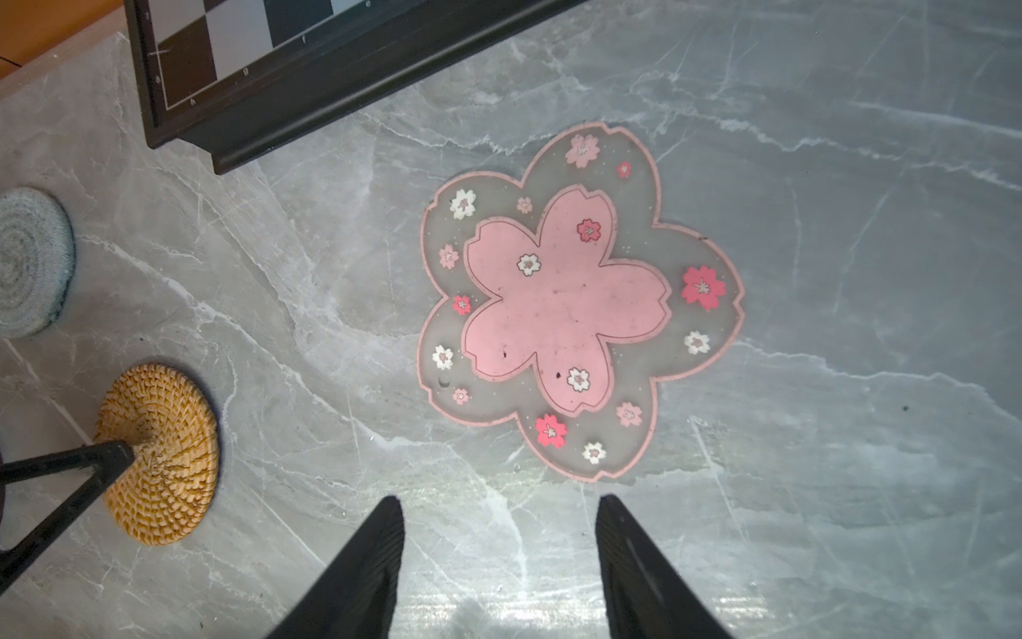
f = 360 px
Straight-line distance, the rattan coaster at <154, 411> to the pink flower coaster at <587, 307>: 27.5 cm.
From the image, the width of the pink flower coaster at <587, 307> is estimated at 14.3 cm.
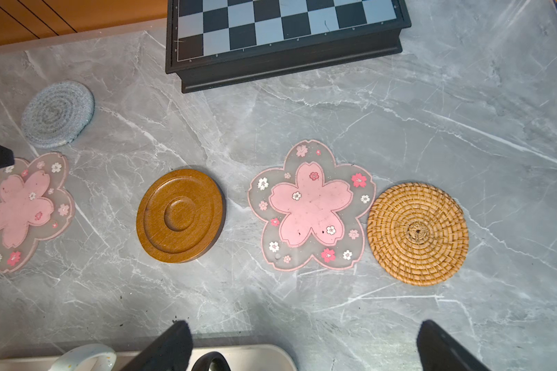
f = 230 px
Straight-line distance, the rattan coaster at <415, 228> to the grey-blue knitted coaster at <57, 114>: 51.6 cm.
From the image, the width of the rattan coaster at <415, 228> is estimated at 10.6 cm.
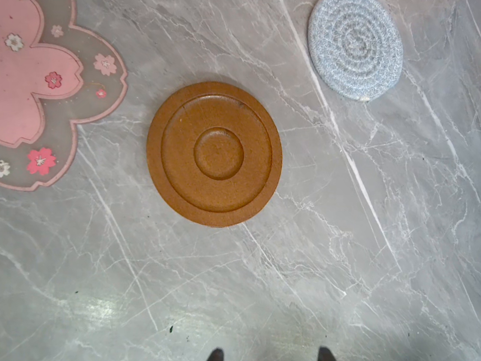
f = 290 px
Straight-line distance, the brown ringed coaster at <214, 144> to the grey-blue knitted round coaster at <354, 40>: 17.1 cm.
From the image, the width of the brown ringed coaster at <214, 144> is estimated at 10.7 cm.
